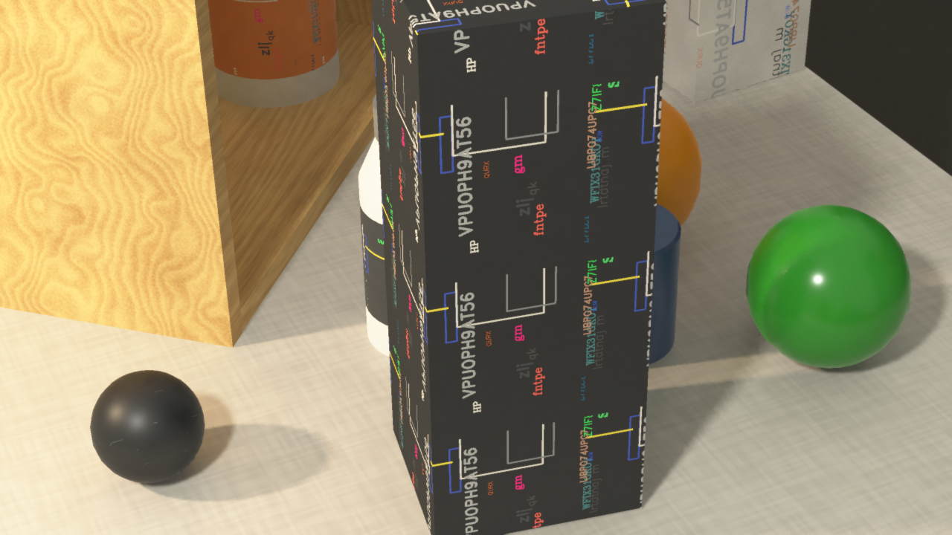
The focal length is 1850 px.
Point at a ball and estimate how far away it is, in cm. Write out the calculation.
Position in the image: (828, 286)
Edge pixels: (770, 228), (887, 344)
Apparent size = sqrt((887 - 770)^2 + (344 - 228)^2) = 165 px
Real size: about 6.1 cm
Depth = focal length * real size / apparent size = 1850 * 6.1 / 165 = 68.4 cm
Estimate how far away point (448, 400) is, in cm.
59.4
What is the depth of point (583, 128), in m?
0.550
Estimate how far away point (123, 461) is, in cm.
63.8
